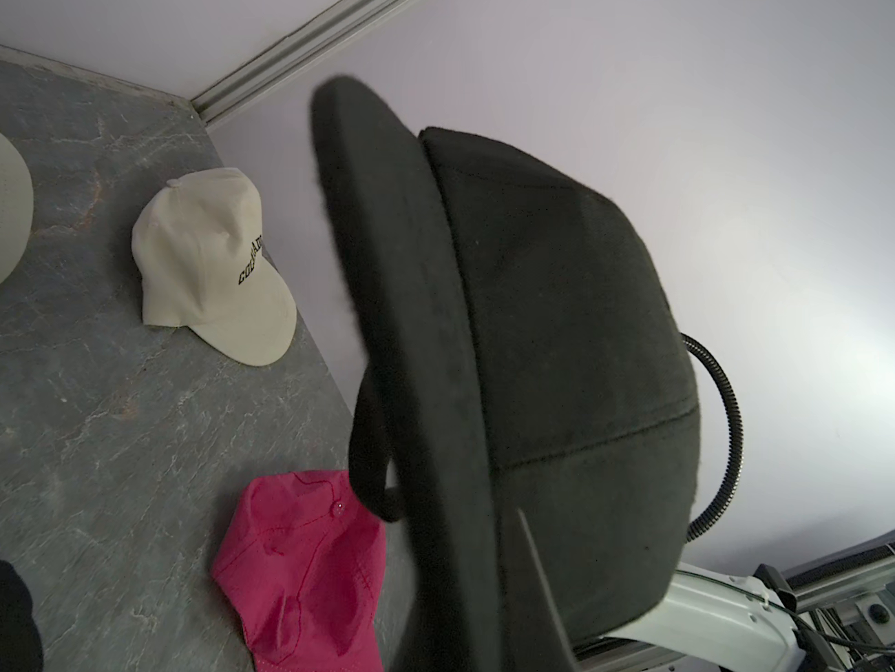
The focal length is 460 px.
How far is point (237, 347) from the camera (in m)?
0.511
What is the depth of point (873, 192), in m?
0.645
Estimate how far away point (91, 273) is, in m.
0.394
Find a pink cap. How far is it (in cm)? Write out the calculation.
Pixel: (302, 559)
Edges: (215, 580), (382, 580)
Size in the image = 382 − 215 = 167 px
True size ≈ 15.3 cm
Distance = focal length × true size ÷ size in the image = 460 × 15.3 ÷ 167 = 42.1 cm
